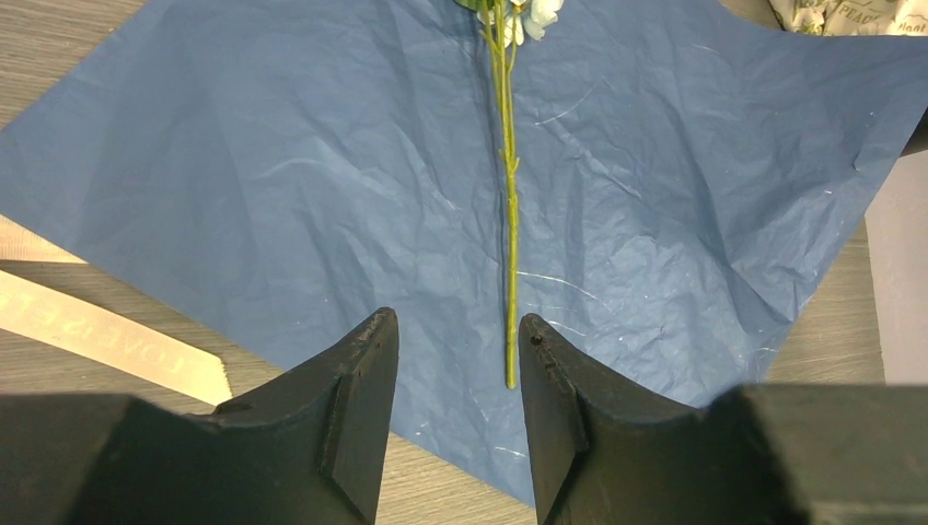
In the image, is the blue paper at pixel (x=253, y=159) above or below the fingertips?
above
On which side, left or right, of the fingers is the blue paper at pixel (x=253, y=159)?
left
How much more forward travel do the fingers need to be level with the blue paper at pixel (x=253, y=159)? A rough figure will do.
15 centimeters
